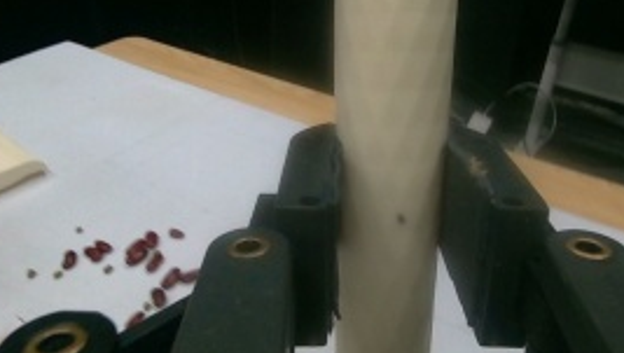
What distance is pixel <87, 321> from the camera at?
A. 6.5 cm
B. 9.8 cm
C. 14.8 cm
A

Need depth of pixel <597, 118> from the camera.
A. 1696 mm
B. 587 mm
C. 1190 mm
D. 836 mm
A

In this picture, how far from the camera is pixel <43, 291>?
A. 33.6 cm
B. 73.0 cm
A

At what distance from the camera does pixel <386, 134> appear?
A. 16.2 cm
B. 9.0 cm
B

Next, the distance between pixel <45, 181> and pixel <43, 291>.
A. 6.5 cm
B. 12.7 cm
B

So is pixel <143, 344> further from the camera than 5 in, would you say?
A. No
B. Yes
A

